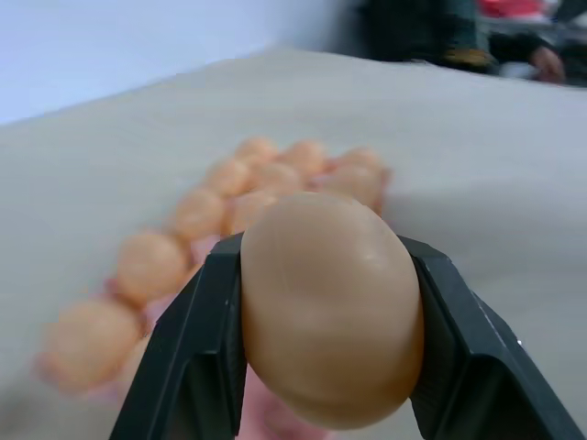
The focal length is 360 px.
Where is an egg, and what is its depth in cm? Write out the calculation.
Location: (333, 325)
Opposite edges: (242, 313), (421, 308)
Size in pixels = √((421 - 242)² + (313 - 308)²) = 179 px
Actual size ≈ 3.5 cm
Distance = focal length · actual size / size in pixels = 360 · 3.5 / 179 = 7.0 cm
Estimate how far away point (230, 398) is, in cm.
6.3
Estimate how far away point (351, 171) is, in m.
0.299
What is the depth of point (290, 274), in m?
0.070
